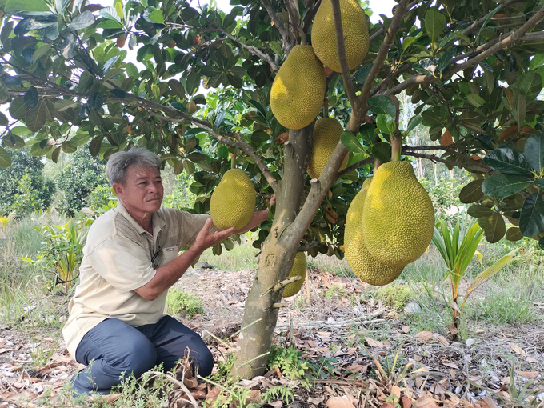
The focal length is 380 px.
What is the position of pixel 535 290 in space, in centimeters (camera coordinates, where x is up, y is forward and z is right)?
(-76, 340, 233)

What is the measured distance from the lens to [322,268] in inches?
172

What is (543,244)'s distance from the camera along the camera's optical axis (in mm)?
860

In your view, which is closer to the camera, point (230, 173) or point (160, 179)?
point (230, 173)

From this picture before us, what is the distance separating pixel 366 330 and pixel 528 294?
184 cm

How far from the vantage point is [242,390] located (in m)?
1.08

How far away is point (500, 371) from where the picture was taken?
1890mm

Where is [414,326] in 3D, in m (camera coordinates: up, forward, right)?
(-0.82, 2.57, 0.95)

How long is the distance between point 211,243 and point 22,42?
0.92 meters

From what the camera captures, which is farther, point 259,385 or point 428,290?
point 428,290

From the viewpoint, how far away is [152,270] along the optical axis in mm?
1555

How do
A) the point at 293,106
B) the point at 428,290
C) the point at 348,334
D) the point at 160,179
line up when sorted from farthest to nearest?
the point at 428,290 > the point at 348,334 > the point at 160,179 > the point at 293,106

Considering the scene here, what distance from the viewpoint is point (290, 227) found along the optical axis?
1.15 metres

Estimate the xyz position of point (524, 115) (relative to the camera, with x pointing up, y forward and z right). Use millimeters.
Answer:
(211, 918, 602)

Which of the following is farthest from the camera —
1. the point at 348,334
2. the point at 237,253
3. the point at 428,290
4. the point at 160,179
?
the point at 237,253

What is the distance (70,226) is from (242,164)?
257 cm

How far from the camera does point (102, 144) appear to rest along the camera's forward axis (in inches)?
66.0

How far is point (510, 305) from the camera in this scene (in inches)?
111

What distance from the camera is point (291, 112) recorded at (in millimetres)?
1089

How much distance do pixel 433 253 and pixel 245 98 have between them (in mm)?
4129

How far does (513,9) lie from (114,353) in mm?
1753

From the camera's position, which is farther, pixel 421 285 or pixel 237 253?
pixel 237 253

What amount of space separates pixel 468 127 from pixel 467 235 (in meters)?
1.68
